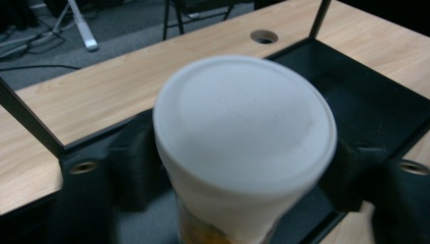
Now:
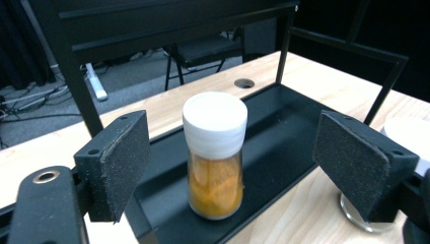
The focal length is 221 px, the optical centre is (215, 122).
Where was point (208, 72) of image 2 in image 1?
[213, 21]
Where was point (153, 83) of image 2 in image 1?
[150, 32]
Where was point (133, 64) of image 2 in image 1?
[127, 8]
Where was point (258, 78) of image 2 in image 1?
[282, 30]
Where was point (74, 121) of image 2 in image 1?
[62, 73]
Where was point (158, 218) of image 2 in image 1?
out of view
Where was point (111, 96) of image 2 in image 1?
[102, 45]
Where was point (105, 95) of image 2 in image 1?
[96, 44]
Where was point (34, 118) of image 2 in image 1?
[17, 68]
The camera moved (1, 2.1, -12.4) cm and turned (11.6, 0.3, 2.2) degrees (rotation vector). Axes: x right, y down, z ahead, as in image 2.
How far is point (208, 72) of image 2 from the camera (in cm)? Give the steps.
In image 1: (213, 21)
Lens distortion: small
With the camera's turn undone = (213, 21) rotated by (-11.6, -0.3, -2.2) degrees = (209, 71)
Parallax in x = 209 - 208 = 1 px, too small to triangulate
Depth by eye ≈ 179.0 cm
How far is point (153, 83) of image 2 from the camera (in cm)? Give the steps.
In image 1: (150, 32)
Lens distortion: small
With the camera's turn undone = (150, 32) rotated by (-11.6, -0.3, -2.2) degrees = (150, 83)
Parallax in x = 150 - 153 = -3 px, too small to triangulate
Depth by eye ≈ 179.1 cm
